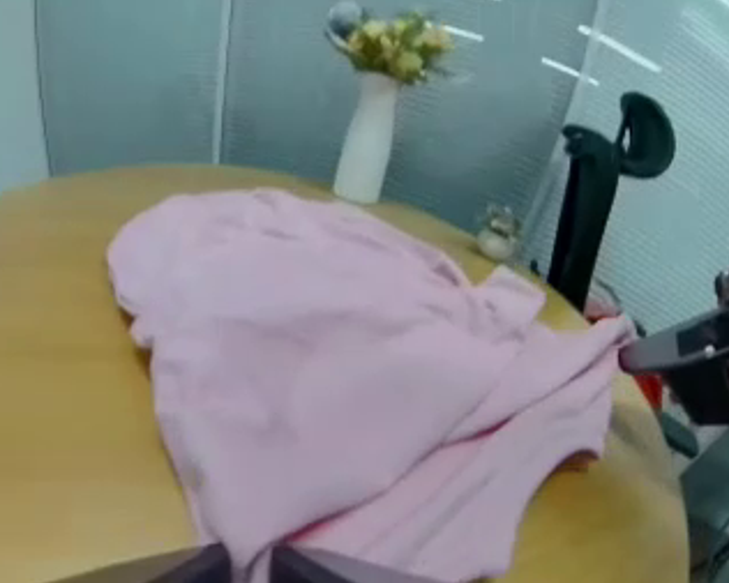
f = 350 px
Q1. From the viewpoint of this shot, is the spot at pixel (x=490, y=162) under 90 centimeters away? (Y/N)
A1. N

